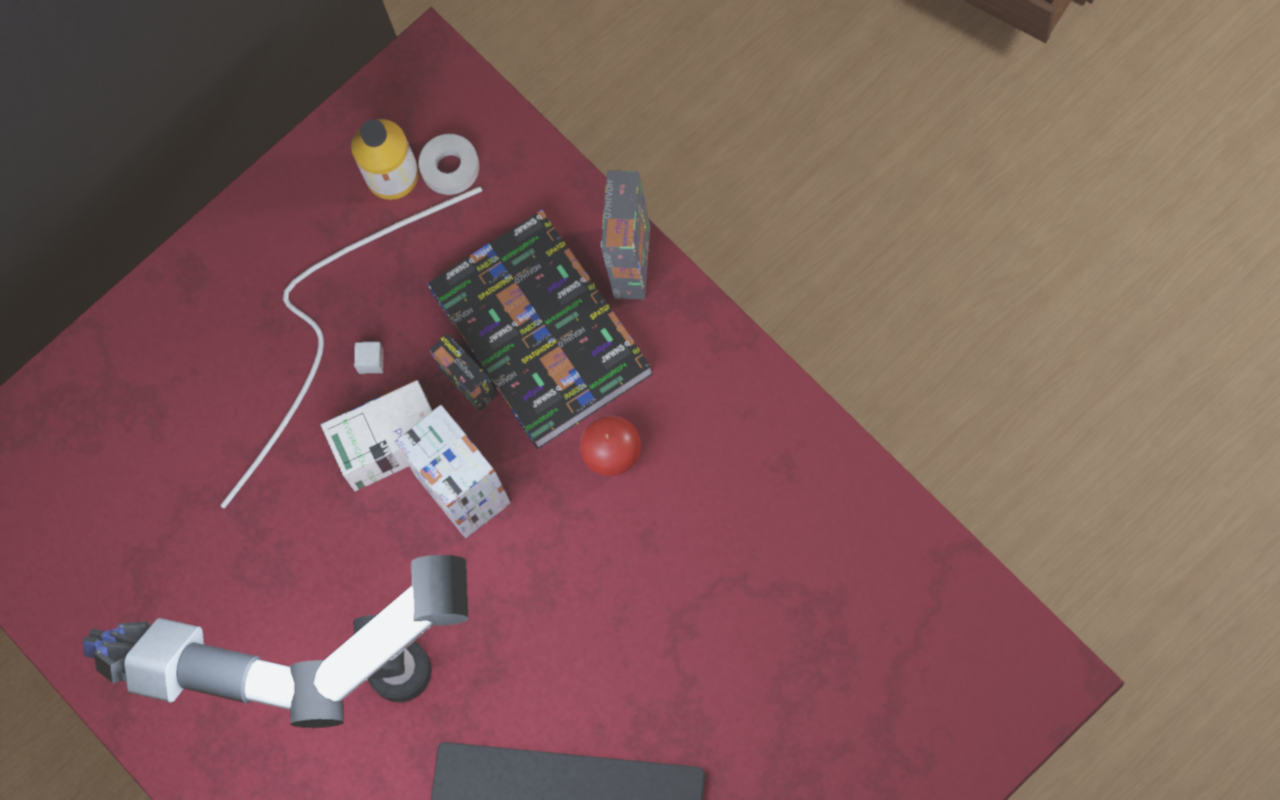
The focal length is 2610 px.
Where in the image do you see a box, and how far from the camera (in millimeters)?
(453, 471), 2886 millimeters

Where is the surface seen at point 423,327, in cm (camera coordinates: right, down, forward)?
(-25.7, -8.6, 310.2)

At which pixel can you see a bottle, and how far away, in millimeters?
(385,158), 3053 millimeters

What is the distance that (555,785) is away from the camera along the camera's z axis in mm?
2923

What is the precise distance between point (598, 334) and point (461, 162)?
11.05 inches

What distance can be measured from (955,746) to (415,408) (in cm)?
72.2

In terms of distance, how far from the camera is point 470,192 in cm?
314.1

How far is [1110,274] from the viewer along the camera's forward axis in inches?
152.62

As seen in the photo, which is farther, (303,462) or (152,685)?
(303,462)

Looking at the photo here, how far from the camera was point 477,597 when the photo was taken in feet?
9.855

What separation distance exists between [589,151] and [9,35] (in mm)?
1256

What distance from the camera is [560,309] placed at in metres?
3.064

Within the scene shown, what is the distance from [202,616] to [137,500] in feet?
0.537

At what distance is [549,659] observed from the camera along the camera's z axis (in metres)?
2.977

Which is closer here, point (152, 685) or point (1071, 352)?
point (152, 685)

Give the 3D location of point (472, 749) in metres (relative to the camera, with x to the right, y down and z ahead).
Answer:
(-0.189, 0.394, 2.942)

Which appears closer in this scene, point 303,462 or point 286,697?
point 286,697

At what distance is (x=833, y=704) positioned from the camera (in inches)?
115.66

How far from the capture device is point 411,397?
3.000 metres
